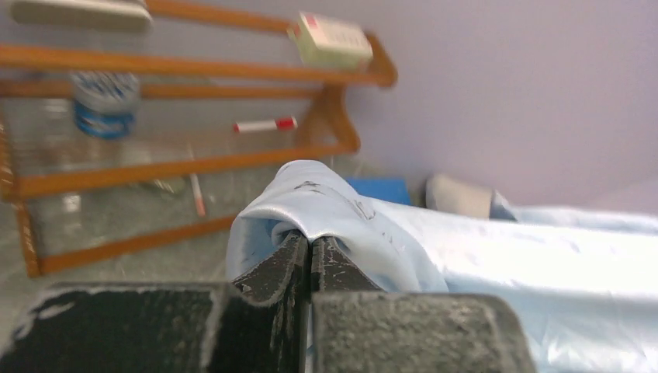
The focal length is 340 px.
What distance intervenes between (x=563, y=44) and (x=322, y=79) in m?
0.45

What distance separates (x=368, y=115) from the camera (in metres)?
0.75

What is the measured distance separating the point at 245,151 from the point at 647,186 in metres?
0.90

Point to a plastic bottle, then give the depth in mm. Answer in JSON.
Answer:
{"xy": [105, 101], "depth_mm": 354}

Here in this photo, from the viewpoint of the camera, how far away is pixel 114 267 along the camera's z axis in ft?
1.55

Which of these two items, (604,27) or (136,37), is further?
(604,27)

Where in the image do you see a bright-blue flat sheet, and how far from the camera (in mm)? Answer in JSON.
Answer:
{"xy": [380, 189], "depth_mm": 834}

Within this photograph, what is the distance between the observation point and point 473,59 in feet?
2.04

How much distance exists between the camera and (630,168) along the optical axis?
75.1 centimetres

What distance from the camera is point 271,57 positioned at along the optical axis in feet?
1.41

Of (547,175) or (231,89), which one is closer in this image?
(231,89)

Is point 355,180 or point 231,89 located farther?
point 355,180

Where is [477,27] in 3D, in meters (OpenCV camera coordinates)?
(0.261, -0.280, 0.579)

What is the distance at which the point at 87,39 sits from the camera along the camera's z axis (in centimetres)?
29.6

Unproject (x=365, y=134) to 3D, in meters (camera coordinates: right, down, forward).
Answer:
(0.089, -0.127, 0.794)

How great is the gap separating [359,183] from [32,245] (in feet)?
1.99

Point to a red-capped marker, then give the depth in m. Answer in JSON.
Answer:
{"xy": [264, 124], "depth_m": 0.536}

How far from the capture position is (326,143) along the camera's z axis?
2.178ft

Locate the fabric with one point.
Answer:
[403, 233]

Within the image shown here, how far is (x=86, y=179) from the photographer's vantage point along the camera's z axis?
1.190 feet

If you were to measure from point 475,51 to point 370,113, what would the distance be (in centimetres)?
23.7
